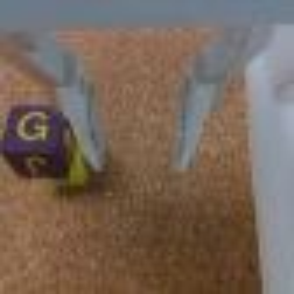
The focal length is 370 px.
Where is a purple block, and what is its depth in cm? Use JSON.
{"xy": [33, 145], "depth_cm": 22.1}
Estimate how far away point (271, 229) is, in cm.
18.0
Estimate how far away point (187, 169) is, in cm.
29.2
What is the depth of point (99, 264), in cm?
25.4
